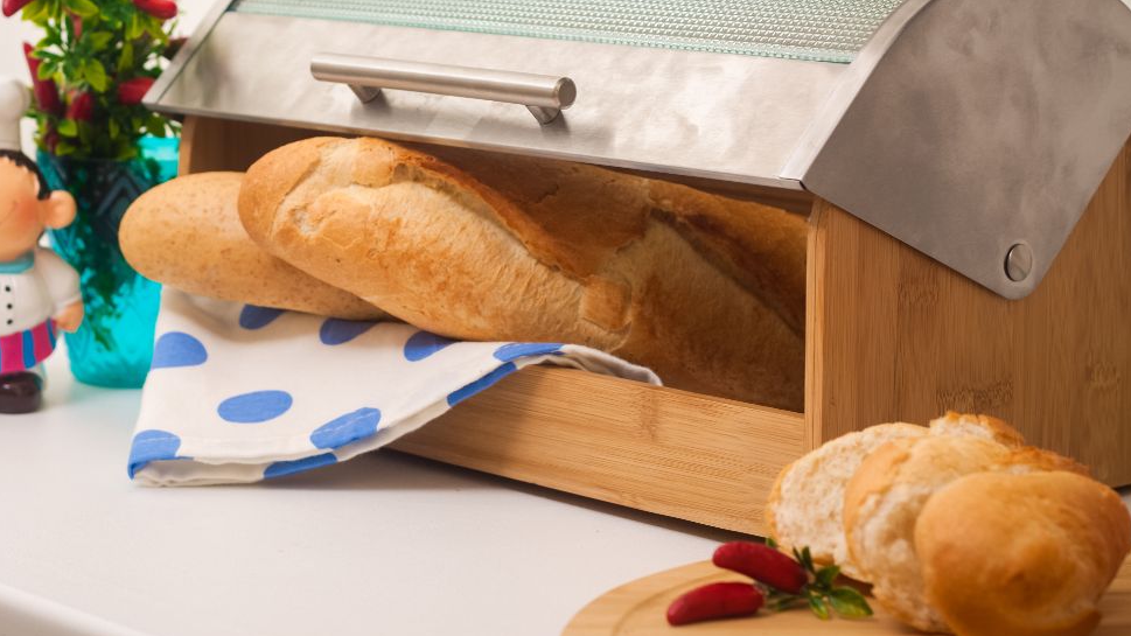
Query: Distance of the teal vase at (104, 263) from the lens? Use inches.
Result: 40.2 inches
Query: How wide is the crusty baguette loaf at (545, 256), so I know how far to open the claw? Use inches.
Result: 2.8 inches
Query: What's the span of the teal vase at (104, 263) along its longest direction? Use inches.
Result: 4.0 inches
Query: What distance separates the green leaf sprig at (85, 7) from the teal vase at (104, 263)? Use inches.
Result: 4.7 inches
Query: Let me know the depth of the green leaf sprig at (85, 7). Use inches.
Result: 38.8 inches
